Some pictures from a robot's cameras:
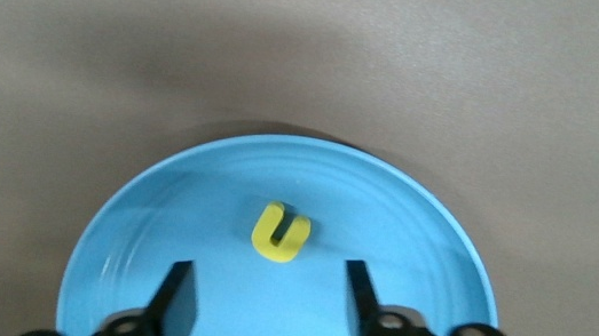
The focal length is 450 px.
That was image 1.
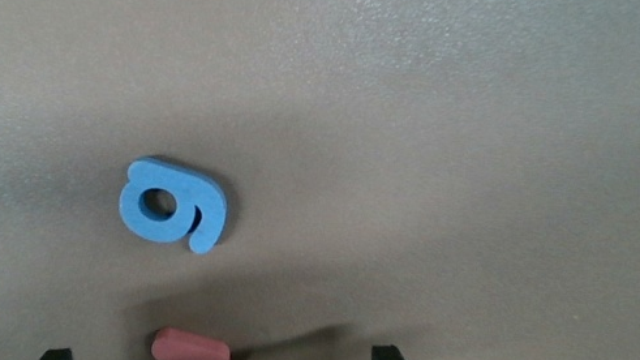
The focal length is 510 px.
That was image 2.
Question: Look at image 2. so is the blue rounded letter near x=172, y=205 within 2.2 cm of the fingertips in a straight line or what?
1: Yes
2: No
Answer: 2

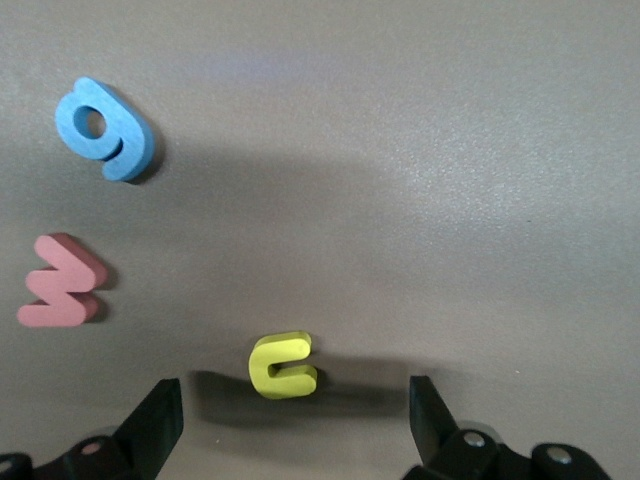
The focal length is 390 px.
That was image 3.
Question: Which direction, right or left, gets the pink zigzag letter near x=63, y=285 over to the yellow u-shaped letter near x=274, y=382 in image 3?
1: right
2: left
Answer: 1

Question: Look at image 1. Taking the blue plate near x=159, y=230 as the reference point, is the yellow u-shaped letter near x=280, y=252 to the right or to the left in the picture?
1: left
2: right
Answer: 2

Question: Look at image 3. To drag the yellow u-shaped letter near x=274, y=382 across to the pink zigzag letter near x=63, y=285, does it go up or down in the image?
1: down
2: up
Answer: 2

